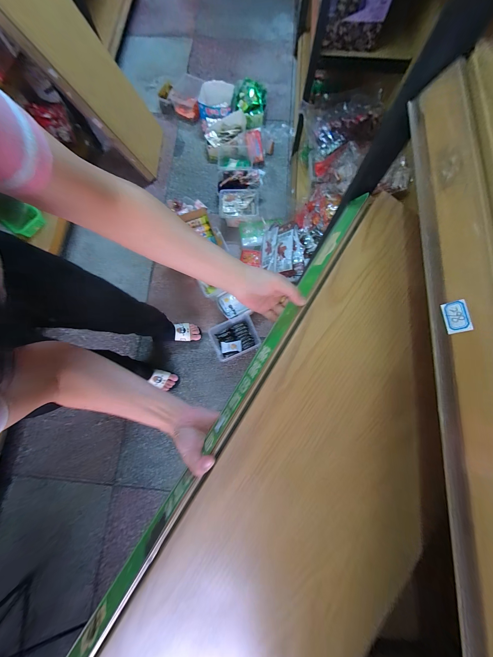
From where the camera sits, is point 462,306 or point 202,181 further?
point 202,181

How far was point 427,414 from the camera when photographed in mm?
331

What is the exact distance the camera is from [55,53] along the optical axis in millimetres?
742

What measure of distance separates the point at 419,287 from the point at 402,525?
1.176ft

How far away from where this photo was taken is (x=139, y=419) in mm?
336

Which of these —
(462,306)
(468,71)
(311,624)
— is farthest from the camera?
(311,624)

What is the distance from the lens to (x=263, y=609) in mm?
297

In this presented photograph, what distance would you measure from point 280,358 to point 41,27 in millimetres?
1314

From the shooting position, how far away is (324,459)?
32.3cm

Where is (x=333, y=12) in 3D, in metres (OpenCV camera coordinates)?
(0.282, -1.029, 0.699)

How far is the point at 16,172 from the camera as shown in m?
0.180

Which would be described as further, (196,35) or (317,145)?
(196,35)

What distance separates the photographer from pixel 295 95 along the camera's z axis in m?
1.340

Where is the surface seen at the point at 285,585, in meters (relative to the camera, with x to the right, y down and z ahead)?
(0.054, 0.360, 0.300)

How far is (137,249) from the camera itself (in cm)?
30.3

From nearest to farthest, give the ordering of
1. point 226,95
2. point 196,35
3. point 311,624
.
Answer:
point 311,624 < point 226,95 < point 196,35

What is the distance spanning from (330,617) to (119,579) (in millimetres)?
313

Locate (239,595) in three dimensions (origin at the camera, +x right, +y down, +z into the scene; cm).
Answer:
(-1.0, 37.4, 30.2)

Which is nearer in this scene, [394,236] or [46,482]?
[394,236]

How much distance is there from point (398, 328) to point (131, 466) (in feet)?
3.790

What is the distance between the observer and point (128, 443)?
97.2 cm

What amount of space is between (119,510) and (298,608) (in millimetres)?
979

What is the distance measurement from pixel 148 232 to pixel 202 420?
0.285 metres
